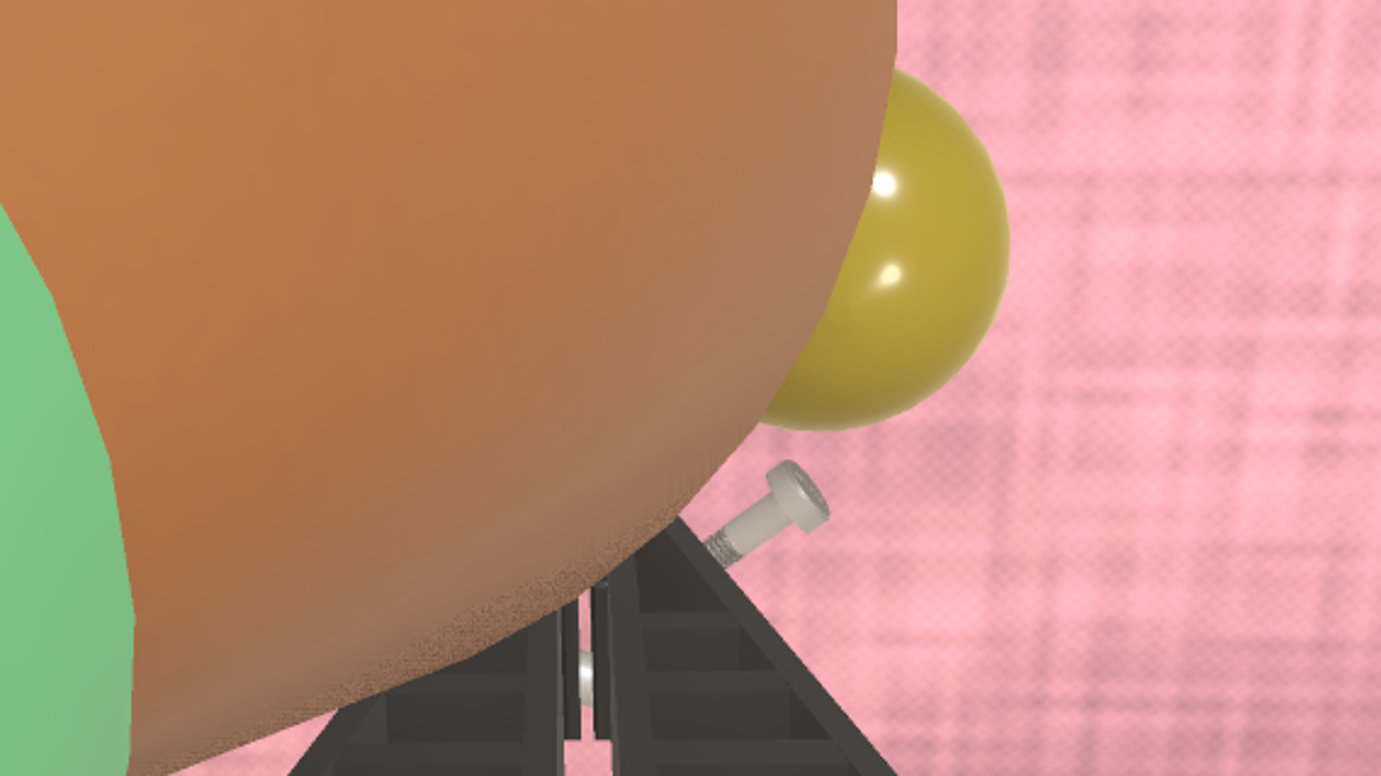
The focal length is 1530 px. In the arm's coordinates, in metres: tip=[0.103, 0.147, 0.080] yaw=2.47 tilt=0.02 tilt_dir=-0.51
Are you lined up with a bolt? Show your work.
Bolt: at (771, 514)
Where the gripper would land: (588, 302)
Gap right in the image ≈ 0.024 m
Gap up in the image ≈ -0.027 m
Image right, in the arm's axes = (cos(yaw), sin(yaw)) = (cos(2.47), sin(2.47)) = (-0.783, 0.622)
Image up, in the arm's axes = (-sin(yaw), cos(yaw)) = (-0.622, -0.783)
Move = gap right · image right + gap up · image up = 0.024 · (-0.783, 0.622) + (-0.027) · (-0.622, -0.783) = (-0.002, 0.036) m
New position = tip + move = (0.103, 0.147) + (-0.002, 0.036) = (0.101, 0.183) m
Distance to move = √((-0.002)² + 0.036²) = 0.036 m
Lined up (within 0.02 m)? 0.036 ≥ 0.02, so no
